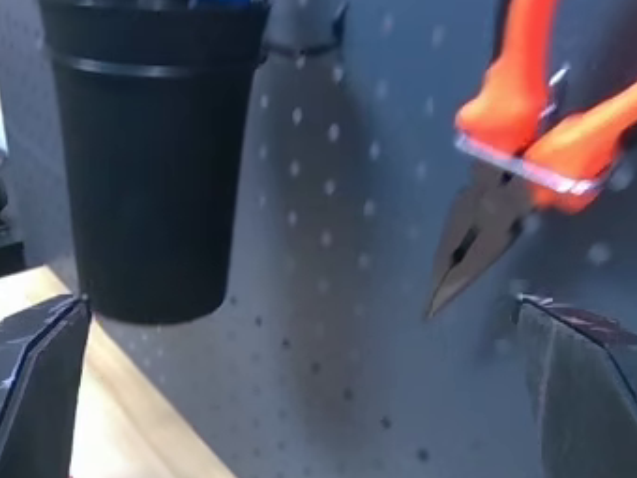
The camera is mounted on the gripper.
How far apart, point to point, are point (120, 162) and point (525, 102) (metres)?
0.133 metres.
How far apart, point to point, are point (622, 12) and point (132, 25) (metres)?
0.142 metres.
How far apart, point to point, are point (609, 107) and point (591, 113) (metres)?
0.005 metres.
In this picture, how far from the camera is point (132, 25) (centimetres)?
23.2 centimetres.
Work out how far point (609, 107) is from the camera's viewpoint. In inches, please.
7.4 inches.
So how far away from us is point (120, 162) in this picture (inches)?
10.0 inches.
